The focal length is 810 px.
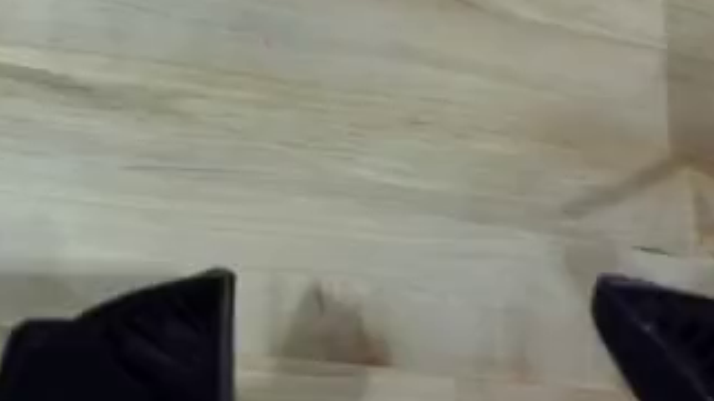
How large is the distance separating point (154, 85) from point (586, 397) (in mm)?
317

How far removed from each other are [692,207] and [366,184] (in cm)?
23.0

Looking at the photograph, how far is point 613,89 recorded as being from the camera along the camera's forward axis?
1.842 feet

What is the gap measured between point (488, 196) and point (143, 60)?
8.77 inches

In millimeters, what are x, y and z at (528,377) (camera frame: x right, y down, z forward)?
(100, 106, 497)

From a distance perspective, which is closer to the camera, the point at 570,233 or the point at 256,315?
the point at 256,315

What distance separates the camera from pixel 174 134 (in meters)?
0.440

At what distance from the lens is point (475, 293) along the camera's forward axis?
494 mm

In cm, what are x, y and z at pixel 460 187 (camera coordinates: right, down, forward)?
(6.1, -0.8, 50.4)

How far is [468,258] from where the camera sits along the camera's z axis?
497 mm

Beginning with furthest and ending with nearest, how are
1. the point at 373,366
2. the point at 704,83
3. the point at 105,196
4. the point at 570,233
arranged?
the point at 704,83
the point at 570,233
the point at 373,366
the point at 105,196

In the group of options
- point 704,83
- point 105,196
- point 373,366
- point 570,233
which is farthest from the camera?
point 704,83

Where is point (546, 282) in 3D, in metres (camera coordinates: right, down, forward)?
(0.113, 0.050, 0.514)

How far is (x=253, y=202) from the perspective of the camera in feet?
1.477

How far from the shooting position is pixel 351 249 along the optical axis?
468mm

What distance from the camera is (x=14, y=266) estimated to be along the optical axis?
1.289ft

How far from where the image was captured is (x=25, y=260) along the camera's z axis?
0.396m

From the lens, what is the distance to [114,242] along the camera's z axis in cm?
41.5

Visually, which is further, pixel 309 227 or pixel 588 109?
pixel 588 109

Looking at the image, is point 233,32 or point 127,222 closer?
point 127,222

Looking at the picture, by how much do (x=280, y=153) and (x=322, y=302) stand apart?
0.088 meters

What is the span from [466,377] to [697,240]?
19.2 centimetres

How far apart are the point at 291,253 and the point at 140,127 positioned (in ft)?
0.360
